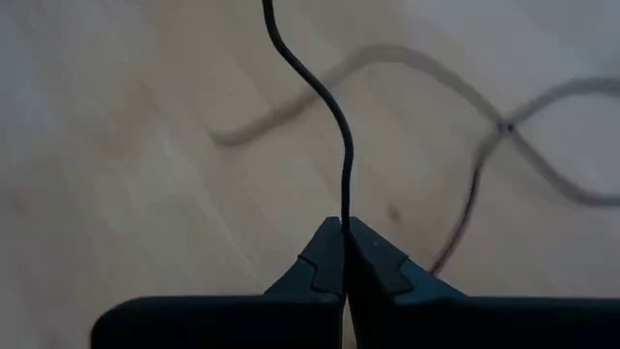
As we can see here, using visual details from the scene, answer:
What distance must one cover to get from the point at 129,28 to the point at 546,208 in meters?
0.223

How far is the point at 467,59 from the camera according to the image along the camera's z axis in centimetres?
15.2

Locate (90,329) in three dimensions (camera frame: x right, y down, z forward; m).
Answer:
(-0.090, 0.062, 0.127)

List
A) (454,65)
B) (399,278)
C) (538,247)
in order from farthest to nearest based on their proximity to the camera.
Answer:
(454,65)
(538,247)
(399,278)

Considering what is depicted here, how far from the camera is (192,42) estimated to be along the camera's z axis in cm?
16.6

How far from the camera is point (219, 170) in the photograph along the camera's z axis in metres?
0.144

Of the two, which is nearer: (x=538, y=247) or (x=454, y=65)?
(x=538, y=247)

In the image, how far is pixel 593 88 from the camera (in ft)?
0.470

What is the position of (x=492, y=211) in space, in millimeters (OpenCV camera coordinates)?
(74, 15, 130)

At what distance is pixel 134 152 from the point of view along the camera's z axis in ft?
0.489

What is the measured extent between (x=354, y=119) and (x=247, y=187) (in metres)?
0.058

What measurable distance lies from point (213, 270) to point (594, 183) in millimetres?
163

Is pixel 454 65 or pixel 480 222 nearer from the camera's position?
pixel 480 222

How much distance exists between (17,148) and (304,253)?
16.6cm

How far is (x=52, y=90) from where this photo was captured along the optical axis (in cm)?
16.3

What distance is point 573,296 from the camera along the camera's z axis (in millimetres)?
119

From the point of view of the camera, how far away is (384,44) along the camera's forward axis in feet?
0.518

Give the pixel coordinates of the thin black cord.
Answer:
(329,106)
